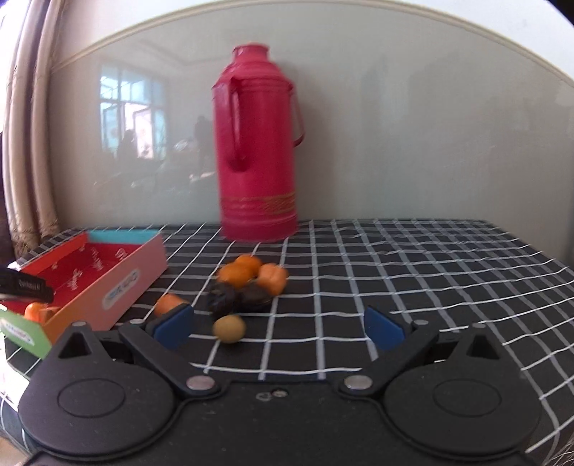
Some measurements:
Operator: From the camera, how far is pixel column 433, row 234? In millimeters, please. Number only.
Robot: 458
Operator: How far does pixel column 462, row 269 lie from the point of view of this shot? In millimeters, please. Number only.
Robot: 323
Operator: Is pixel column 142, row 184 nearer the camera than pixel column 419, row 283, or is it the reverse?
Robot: pixel column 419, row 283
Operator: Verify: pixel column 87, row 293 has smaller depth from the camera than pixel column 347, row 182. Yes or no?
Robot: Yes.
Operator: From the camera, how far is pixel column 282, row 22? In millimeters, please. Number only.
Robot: 441
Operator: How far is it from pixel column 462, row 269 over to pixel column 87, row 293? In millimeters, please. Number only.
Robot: 463
